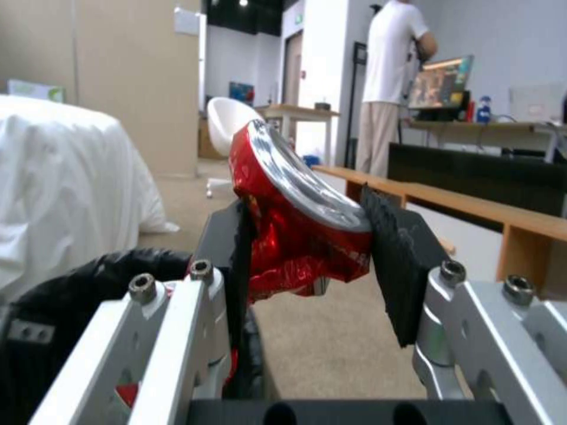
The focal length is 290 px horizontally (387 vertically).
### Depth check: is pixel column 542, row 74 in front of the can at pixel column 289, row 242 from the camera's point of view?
No.

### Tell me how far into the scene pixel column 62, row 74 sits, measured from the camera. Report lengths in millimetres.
About 2945 mm.

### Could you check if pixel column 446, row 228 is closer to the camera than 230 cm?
Yes.

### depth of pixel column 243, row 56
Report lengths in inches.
About 239.8 in.

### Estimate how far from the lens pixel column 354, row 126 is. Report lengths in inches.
About 159.6 in.

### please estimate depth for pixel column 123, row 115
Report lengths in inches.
About 133.2 in.

